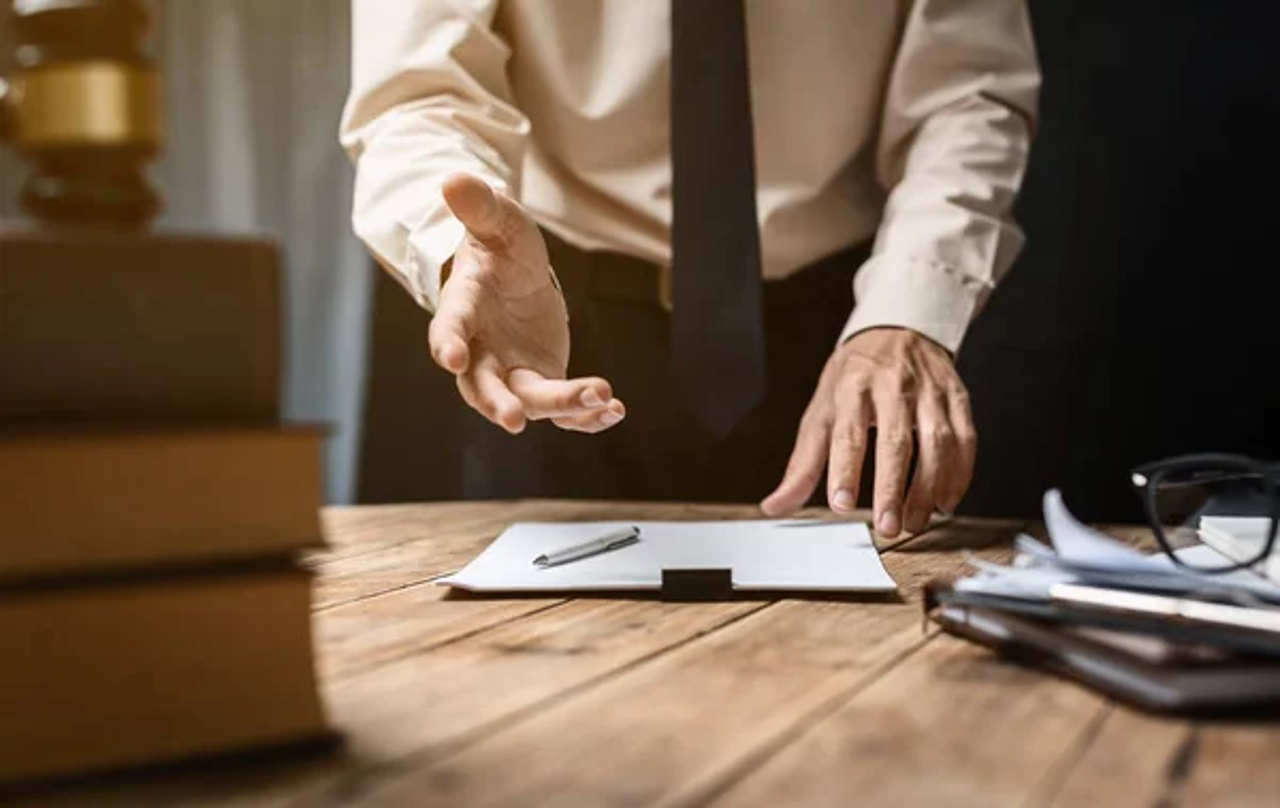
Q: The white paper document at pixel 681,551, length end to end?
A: ~0.9 feet
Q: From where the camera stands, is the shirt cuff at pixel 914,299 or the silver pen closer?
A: the silver pen
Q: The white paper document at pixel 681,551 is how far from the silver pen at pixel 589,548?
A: ~0.2 feet
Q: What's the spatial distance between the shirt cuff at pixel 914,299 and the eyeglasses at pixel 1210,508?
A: ~1.0 feet
